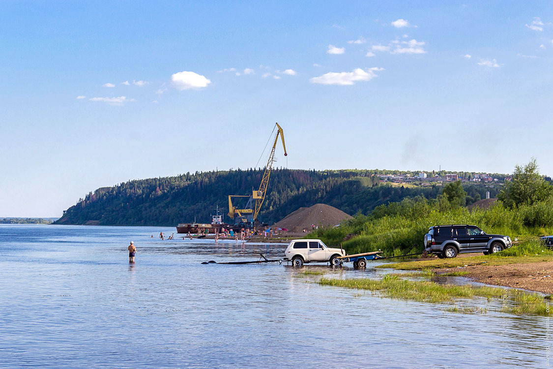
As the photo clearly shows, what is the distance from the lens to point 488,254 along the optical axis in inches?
1618

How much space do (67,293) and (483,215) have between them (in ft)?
130

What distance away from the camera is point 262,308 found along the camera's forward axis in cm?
2422

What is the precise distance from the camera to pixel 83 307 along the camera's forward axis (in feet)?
82.9

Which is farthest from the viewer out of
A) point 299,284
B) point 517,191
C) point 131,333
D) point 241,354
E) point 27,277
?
point 517,191

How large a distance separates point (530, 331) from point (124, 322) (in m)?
14.5

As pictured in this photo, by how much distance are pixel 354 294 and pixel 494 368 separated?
14.4 meters

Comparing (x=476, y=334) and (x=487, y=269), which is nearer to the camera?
(x=476, y=334)

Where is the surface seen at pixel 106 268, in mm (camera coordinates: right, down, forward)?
(-16221, 7993, 51156)

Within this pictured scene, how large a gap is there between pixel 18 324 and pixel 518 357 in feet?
58.0

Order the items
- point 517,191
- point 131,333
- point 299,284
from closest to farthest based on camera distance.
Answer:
point 131,333, point 299,284, point 517,191

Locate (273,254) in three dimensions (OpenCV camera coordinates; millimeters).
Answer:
(-486, 9815, 75688)

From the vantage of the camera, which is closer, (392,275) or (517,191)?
(392,275)

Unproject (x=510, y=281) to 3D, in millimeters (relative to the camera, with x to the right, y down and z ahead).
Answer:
(12671, 5257, 29047)

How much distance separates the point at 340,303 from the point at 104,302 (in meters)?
11.9

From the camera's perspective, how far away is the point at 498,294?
25.1m

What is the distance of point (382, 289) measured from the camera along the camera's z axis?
29359 millimetres

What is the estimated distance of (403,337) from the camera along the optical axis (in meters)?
17.4

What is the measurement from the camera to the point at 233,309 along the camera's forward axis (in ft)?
78.5

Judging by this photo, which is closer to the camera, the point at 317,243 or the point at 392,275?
the point at 392,275

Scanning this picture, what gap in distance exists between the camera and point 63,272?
4703 centimetres

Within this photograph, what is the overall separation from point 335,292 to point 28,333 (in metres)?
15.6

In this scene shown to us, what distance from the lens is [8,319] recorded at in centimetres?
2198
